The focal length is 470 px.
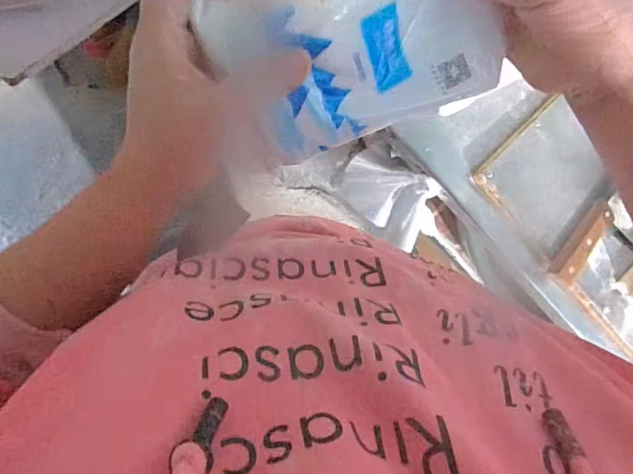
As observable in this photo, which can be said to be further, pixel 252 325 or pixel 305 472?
pixel 252 325

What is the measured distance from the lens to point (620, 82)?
0.229 meters

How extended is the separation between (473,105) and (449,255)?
44.7 centimetres

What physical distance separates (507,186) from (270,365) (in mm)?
501

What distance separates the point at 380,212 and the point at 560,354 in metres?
0.470

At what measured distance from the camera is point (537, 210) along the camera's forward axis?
1.994ft

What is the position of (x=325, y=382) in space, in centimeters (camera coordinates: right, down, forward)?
(0.3, 5.8, 19.4)

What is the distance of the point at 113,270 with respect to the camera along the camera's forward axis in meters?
0.247

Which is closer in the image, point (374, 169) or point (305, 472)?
point (305, 472)

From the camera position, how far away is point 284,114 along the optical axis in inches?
9.81

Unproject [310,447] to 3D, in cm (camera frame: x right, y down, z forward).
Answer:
(-0.3, 7.1, 16.4)

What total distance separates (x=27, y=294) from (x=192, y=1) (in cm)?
17.4

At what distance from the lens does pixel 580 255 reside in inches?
23.86

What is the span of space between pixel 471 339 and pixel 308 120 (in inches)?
5.49

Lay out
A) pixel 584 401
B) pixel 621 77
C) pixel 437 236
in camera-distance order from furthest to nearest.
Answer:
pixel 437 236, pixel 621 77, pixel 584 401

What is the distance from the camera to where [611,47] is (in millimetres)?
217

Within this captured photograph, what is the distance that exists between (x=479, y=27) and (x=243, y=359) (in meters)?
0.211

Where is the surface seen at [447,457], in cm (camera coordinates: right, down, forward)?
(4.3, 7.3, 16.3)

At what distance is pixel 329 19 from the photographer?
0.704ft

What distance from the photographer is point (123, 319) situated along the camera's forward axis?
215 mm

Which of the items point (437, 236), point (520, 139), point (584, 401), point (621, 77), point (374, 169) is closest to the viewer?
point (584, 401)

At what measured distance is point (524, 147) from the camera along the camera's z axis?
23.21 inches
